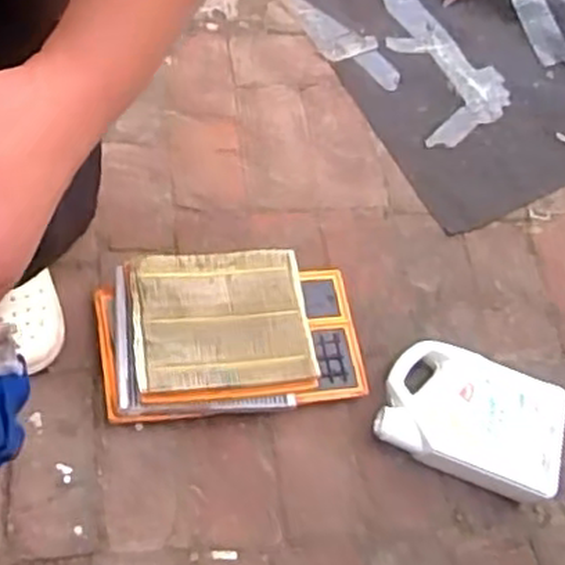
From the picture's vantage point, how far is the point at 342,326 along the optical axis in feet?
3.814

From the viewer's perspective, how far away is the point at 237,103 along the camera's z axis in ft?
4.315

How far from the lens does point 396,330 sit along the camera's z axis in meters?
1.218

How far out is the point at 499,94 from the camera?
144.4 cm

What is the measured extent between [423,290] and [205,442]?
414 millimetres

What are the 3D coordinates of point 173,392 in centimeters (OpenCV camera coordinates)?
(-13.8, 13.7, 100.2)

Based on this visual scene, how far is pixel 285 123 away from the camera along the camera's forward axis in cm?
132.0

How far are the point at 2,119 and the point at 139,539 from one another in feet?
2.681

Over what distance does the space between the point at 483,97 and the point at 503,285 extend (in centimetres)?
35.4

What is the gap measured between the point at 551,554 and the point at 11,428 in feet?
3.170

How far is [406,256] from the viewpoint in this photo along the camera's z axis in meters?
1.279

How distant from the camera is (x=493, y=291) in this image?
1290mm

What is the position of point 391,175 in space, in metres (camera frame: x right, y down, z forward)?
(0.172, -0.177, 1.325)

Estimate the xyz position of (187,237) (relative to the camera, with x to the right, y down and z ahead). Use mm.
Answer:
(-143, -68, 1179)

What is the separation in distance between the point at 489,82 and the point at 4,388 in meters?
1.267

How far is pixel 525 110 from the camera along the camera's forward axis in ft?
4.831

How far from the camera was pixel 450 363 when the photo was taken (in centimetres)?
115.2

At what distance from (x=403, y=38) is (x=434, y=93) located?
0.407ft
